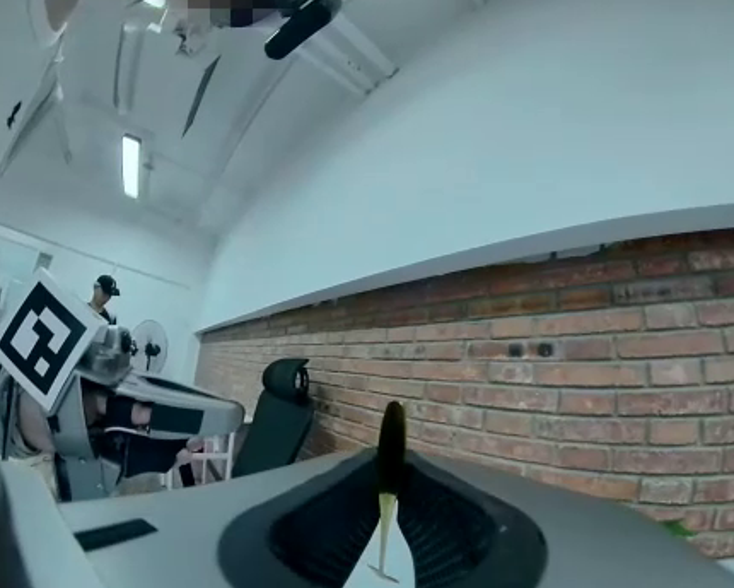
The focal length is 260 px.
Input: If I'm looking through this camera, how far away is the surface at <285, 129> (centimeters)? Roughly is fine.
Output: 208 centimeters
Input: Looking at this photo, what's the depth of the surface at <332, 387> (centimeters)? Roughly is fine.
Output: 101 centimeters
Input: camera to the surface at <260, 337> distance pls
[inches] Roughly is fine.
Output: 68 inches
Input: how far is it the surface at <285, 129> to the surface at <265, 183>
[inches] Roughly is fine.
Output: 26 inches
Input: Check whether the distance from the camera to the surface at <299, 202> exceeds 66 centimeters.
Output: yes
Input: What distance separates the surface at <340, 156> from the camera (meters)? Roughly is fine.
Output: 1.34 meters
